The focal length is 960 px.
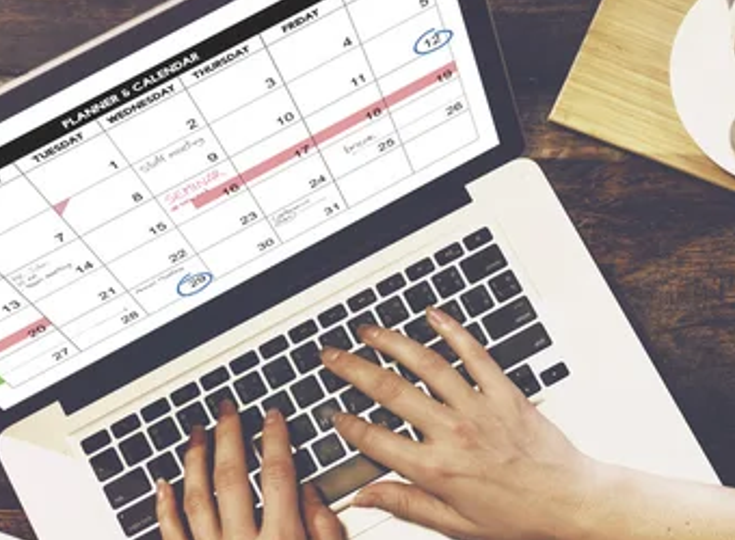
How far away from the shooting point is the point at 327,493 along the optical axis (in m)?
0.80

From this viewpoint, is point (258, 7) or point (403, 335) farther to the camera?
point (403, 335)

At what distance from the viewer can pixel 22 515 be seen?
0.84 meters

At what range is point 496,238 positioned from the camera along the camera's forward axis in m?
0.83

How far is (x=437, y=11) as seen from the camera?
2.11ft

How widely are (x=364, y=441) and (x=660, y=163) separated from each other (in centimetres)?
36

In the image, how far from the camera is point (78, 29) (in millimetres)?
924

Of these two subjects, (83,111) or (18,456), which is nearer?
(83,111)

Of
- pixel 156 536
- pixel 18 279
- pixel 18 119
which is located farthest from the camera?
pixel 156 536

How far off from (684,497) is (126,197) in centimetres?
50

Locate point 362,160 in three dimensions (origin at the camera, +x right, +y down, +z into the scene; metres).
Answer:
(0.00, -0.08, 0.73)

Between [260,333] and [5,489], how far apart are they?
0.91ft

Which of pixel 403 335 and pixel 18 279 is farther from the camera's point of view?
pixel 403 335

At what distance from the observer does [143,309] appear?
764 millimetres

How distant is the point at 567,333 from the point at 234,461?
0.99 feet

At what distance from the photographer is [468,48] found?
682 mm

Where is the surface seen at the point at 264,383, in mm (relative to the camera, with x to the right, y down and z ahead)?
(-87, 96, 804)

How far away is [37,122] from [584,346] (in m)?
0.48

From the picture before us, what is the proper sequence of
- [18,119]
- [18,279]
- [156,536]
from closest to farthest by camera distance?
[18,119] < [18,279] < [156,536]

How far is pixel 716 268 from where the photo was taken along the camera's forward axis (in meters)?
0.86

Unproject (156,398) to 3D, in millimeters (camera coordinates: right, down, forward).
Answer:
(-178, 109, 803)

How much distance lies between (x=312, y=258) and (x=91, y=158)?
0.79 ft

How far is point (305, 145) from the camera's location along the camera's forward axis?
69cm
